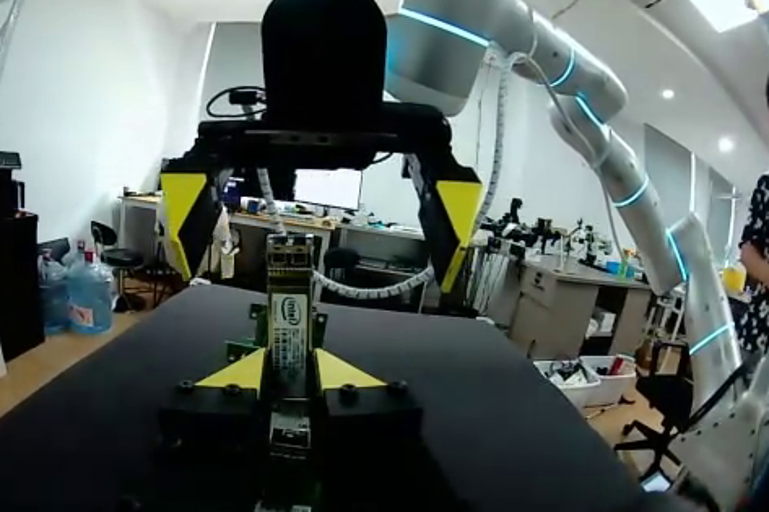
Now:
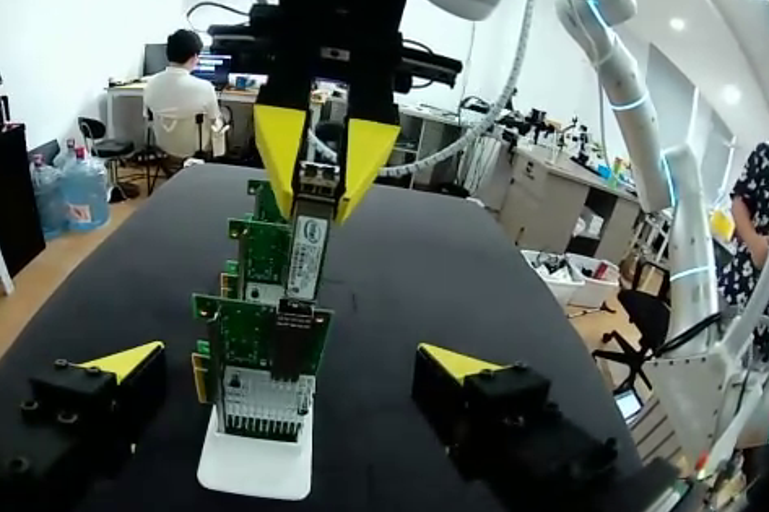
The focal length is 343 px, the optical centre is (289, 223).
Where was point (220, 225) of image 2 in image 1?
[218, 346]
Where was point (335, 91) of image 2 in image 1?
[344, 218]
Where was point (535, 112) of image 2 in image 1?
[541, 222]
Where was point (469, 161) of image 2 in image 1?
[477, 282]
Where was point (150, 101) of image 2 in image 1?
[162, 215]
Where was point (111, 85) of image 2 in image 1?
[126, 194]
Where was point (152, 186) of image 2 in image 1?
[157, 300]
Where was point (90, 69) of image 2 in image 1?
[106, 172]
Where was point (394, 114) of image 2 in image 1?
moved
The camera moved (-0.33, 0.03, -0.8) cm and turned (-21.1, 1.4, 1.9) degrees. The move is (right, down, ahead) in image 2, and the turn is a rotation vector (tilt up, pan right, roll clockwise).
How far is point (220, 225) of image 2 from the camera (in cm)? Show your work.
In image 1: (218, 346)
Lens distortion: small
Corrected for the turn = (218, 346) rotated by (21.1, -1.4, -1.9) degrees = (216, 217)
Disparity in y = 217 − 225 = -8 px, too small to triangulate
Estimated depth ≈ 51.5 cm
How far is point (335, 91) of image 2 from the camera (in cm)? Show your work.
In image 1: (344, 218)
Lens distortion: too large to triangulate
Estimated depth ≈ 255.9 cm
